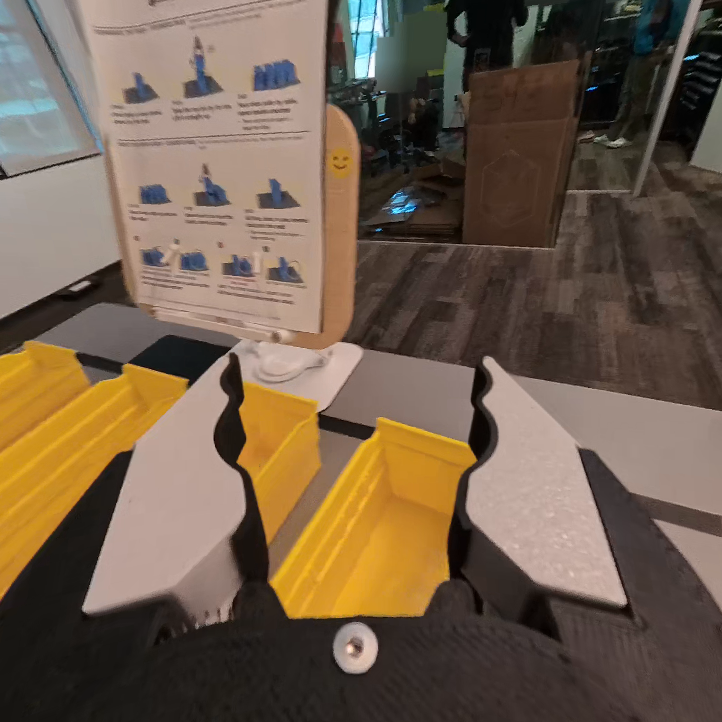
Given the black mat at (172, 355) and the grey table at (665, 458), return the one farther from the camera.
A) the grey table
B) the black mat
B)
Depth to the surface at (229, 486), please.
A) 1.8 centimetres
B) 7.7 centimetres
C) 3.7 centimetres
B)
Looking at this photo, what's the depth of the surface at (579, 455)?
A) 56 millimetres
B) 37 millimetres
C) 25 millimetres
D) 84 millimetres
D)
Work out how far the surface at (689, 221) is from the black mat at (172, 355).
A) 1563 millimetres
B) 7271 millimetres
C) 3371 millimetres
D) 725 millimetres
C)
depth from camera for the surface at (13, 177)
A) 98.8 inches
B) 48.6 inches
A)
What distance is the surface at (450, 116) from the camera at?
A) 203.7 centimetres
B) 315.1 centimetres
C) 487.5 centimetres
C)
